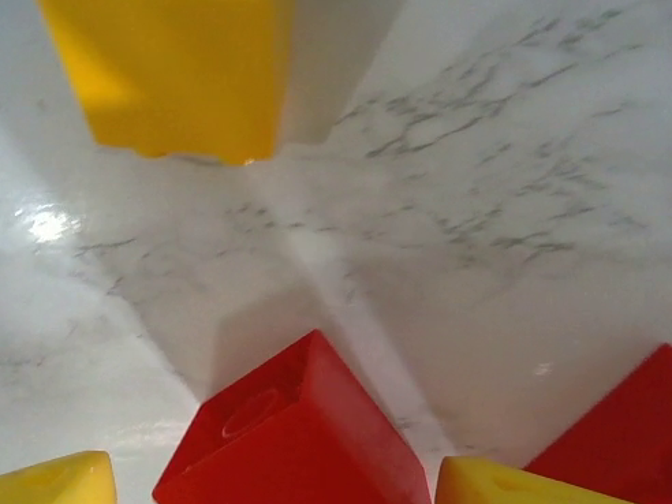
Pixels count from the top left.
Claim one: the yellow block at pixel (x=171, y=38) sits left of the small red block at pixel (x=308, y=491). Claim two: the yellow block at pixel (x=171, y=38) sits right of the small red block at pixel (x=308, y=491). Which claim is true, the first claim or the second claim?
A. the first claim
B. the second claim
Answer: A
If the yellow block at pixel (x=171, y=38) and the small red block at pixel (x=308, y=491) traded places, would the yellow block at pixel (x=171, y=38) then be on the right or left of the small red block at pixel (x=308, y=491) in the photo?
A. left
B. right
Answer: B
